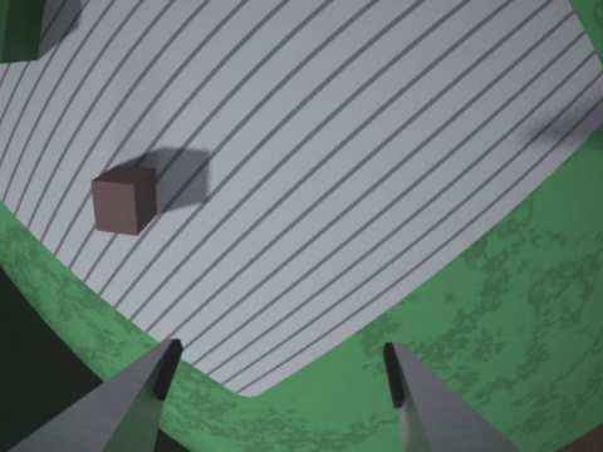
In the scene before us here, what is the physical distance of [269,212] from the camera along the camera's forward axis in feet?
0.783

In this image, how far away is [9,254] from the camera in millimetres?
259

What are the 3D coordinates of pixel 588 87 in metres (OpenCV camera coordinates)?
(0.217, -0.106, 0.191)

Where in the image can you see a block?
(124,200)

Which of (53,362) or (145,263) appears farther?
(53,362)

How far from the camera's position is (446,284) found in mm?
263

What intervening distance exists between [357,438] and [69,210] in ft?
1.243

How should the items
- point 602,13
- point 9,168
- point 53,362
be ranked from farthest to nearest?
point 53,362 → point 9,168 → point 602,13

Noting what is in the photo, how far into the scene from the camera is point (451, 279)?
261mm

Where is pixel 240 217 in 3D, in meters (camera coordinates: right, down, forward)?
(-0.042, -0.006, 0.241)

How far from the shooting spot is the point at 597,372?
331 millimetres

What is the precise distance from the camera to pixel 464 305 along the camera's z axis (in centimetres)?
27.3

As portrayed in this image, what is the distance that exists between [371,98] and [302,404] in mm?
290

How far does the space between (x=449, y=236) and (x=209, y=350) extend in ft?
0.733

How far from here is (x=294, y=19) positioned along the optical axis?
18.6cm

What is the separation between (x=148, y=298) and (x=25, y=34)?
227 mm

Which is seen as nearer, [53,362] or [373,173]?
[373,173]

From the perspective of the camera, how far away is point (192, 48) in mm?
193
